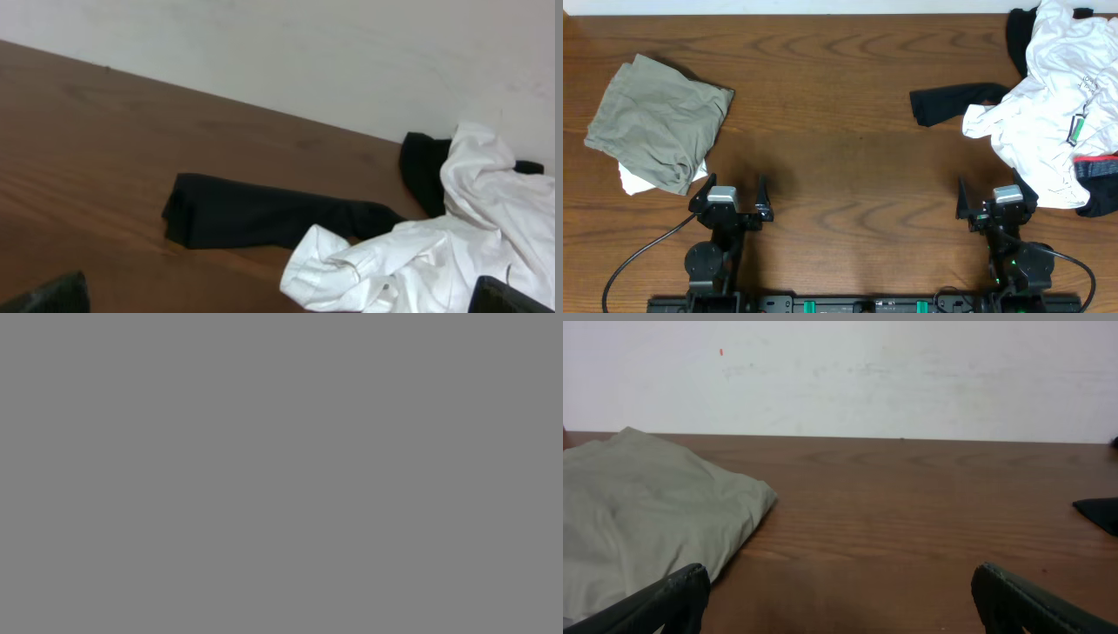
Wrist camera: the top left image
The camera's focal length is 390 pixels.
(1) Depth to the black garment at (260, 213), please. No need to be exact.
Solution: around 14 inches
